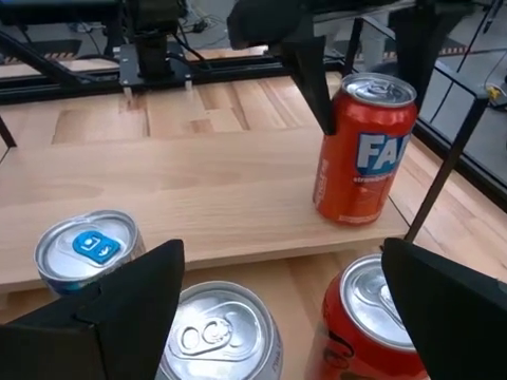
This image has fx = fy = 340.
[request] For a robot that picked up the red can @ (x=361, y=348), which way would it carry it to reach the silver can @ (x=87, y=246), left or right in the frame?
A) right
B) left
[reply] B
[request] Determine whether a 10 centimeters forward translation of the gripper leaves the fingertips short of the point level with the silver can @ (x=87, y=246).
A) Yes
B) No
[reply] B
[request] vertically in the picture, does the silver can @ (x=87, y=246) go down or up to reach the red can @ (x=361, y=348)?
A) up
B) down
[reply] B
